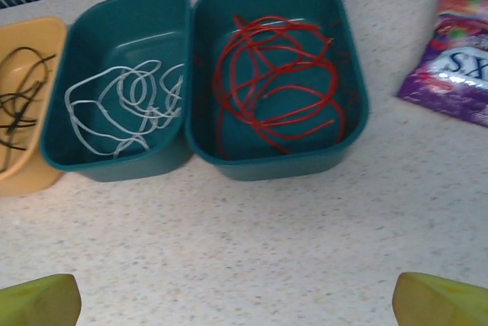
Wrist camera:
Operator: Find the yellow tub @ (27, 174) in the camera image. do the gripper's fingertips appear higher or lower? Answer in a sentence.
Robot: In the camera image, the gripper's fingertips appear lower than the yellow tub @ (27, 174).
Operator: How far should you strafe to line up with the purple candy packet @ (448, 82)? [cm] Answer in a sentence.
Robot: In the left-right direction, the purple candy packet @ (448, 82) is displaced from the claw by 20.4 centimeters right.
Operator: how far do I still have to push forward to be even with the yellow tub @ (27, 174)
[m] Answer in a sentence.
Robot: Looking down the gripper's axis, the fingertips are behind the yellow tub @ (27, 174) by 0.233 meters.
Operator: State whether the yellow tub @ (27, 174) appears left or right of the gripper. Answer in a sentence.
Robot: The side of the gripper that the yellow tub @ (27, 174) is on is the left.
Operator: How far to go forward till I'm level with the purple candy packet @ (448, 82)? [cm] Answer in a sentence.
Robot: Moving straight along its axis, the tool tip reaches the level of the purple candy packet @ (448, 82) after 23.8 centimeters.
